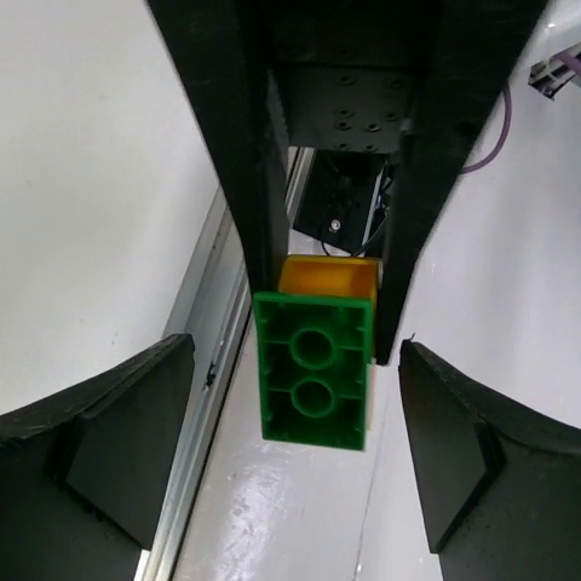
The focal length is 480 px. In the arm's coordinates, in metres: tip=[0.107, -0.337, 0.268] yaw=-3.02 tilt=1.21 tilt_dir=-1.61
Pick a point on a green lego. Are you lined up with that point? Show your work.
Green lego: pixel (315, 369)
Spot straight below the gripper: (292, 347)
Gap right in the image ~ 0.003 m
Gap up in the image ~ -0.008 m
Image right, in the arm's axes = (cos(yaw), sin(yaw)) = (cos(-3.02), sin(-3.02)) = (-0.993, -0.121)
Image up, in the arm's axes = (-sin(yaw), cos(yaw)) = (0.121, -0.993)
Move = gap right * image right + gap up * image up = 0.003 * (-0.993, -0.121) + (-0.008) * (0.121, -0.993) = (-0.004, 0.008) m
Goal = tip + move = (0.107, -0.337) + (-0.004, 0.008) = (0.103, -0.329) m
Distance to move = sqrt((-0.004)**2 + 0.008**2) = 0.009 m
Lined up (within 0.02 m)? 0.009 < 0.02, so yes
